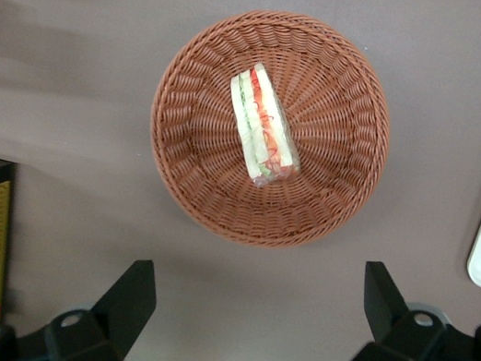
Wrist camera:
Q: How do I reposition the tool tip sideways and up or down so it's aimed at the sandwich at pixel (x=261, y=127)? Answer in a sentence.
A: The end effector points straight at the sandwich at pixel (x=261, y=127) after shifting 1.7 cm left and 4.0 cm up.
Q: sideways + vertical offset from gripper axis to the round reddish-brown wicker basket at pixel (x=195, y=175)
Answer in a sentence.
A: The sideways and vertical offset from the gripper's axis to the round reddish-brown wicker basket at pixel (x=195, y=175) is 11.2 cm left and 3.4 cm down.
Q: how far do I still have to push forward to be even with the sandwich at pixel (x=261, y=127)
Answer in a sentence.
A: The forward distance from the fingertips along the gripper's axis to the sandwich at pixel (x=261, y=127) is 23.5 cm.
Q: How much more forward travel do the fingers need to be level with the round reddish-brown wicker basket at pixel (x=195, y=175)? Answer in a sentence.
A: Only counting the approach direction, the round reddish-brown wicker basket at pixel (x=195, y=175) is forward of the fingertip plane by 31.9 cm.
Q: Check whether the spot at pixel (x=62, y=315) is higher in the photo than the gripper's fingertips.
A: No.
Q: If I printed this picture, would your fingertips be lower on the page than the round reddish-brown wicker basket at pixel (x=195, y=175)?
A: Yes.
